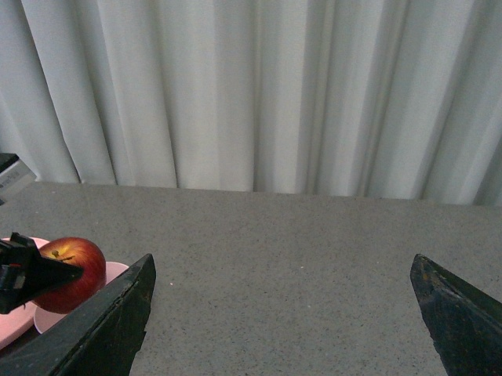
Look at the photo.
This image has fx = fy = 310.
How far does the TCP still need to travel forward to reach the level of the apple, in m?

0.190

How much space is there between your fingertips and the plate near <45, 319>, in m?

0.389

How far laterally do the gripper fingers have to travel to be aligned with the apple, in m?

left by 0.199

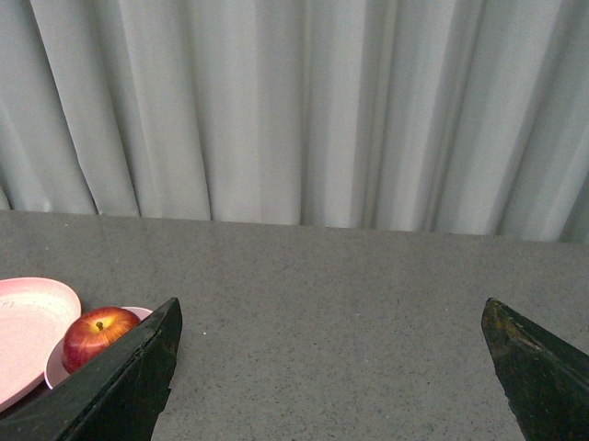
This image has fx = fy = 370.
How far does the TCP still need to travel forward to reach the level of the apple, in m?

0.189

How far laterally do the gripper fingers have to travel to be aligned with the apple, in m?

left by 0.203

